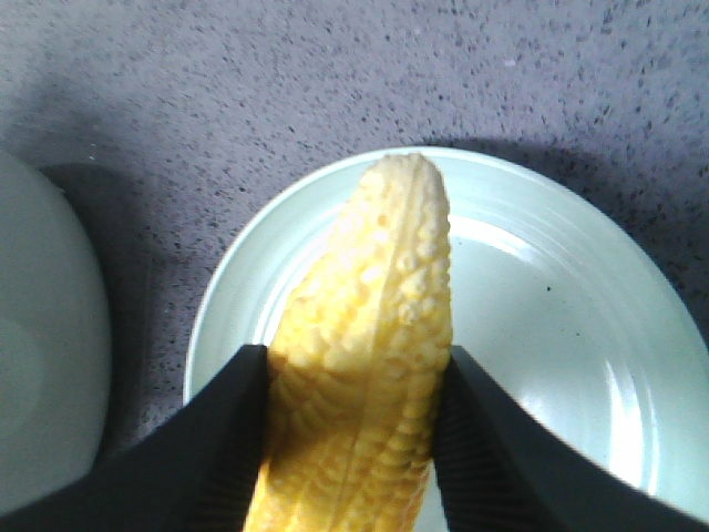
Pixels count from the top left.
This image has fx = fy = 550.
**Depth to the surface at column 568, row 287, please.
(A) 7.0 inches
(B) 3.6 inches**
A

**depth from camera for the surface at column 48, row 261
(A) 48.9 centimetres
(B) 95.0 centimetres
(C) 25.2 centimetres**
C

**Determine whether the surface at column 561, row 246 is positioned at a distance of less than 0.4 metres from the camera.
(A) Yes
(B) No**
A

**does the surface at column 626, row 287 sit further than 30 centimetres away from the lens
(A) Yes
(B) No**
B

